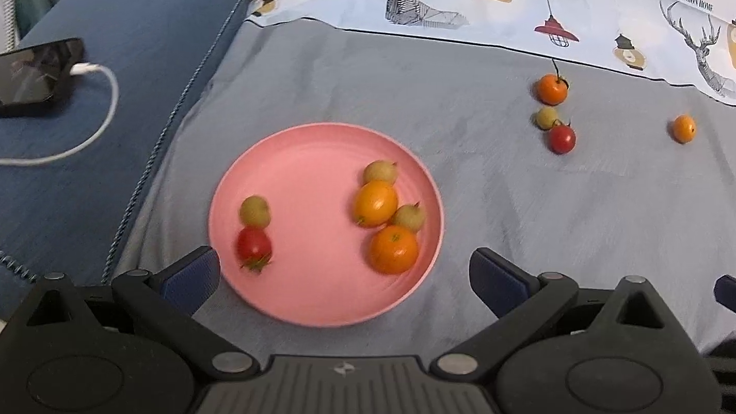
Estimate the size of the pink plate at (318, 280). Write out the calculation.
Physical span ≈ 19.8 cm
Edge pixels: (208, 225), (443, 225)
Span in the image = 443 − 208 = 235 px
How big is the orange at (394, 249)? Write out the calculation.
Physical span ≈ 3.9 cm
Edge pixels: (369, 249), (418, 249)
Span in the image = 418 − 369 = 49 px
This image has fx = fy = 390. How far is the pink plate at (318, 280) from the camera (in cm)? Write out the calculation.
Depth = focal length × physical span ÷ span in the image = 390 × 19.8 ÷ 235 = 32.9 cm
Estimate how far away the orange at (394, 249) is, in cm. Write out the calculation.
Depth = focal length × physical span ÷ span in the image = 390 × 3.9 ÷ 49 = 31.0 cm
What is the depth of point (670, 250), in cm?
29.7
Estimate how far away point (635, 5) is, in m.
0.533
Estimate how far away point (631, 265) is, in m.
0.295
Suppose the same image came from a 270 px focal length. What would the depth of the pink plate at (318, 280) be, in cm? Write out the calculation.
Depth = focal length × physical span ÷ span in the image = 270 × 19.8 ÷ 235 = 22.7 cm
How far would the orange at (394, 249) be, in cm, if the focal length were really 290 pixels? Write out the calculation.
Depth = focal length × physical span ÷ span in the image = 290 × 3.9 ÷ 49 = 23.1 cm
